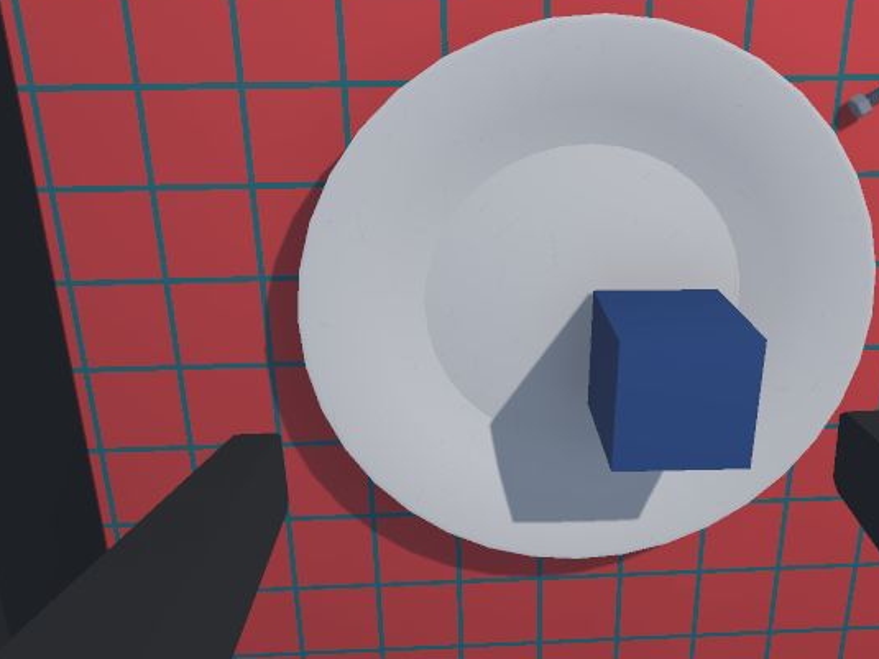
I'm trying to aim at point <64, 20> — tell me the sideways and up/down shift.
0.19 m to the left, then 0.07 m up.
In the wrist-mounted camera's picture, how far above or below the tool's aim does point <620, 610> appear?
0.24 m down.
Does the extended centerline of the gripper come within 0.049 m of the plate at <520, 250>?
Yep.
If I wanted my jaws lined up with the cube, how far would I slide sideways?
0.07 m to the right.
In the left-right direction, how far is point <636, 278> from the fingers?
0.06 m to the right.
